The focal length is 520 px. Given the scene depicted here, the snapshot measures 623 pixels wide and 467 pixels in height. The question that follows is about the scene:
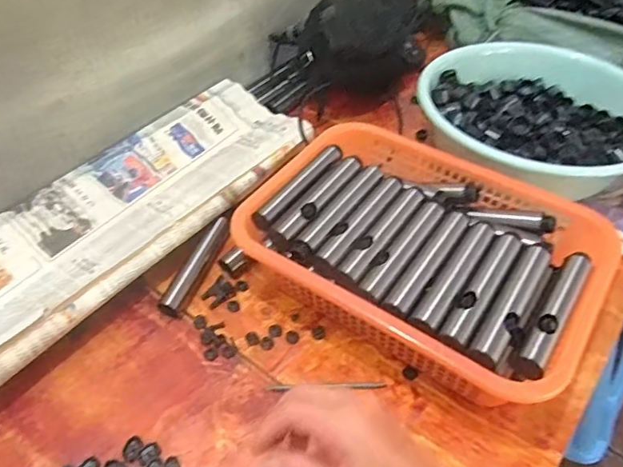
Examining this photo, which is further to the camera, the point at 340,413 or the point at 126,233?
the point at 126,233

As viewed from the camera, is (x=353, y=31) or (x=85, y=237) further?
(x=353, y=31)

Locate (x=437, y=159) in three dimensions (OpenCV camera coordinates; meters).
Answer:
(0.149, -0.088, 0.630)

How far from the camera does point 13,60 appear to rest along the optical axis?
1.676ft

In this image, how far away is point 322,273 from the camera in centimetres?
50.2

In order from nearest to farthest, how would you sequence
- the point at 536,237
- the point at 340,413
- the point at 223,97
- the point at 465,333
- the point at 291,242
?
1. the point at 340,413
2. the point at 465,333
3. the point at 291,242
4. the point at 536,237
5. the point at 223,97

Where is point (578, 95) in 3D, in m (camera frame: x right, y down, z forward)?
(0.384, -0.199, 0.779)

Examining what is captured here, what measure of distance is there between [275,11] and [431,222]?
47.6cm

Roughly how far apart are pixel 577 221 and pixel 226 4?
0.532 metres

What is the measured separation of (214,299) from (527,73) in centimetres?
57.7

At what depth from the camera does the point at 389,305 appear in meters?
0.467

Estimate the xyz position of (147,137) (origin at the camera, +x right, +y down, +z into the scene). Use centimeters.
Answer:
(-22.0, -12.9, 68.0)

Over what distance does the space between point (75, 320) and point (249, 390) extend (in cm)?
18.8

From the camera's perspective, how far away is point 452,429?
0.490 meters

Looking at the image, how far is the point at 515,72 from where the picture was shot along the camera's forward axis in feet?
2.634

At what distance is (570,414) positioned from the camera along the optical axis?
0.507 meters

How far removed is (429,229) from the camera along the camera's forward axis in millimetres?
541

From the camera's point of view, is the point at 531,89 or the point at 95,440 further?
the point at 531,89

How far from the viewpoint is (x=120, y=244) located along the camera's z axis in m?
0.580

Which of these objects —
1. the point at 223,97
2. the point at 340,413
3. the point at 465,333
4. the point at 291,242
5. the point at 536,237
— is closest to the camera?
the point at 340,413

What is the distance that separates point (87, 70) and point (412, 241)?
41.8 centimetres

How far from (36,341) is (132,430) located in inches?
4.98

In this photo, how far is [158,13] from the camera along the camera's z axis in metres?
0.636
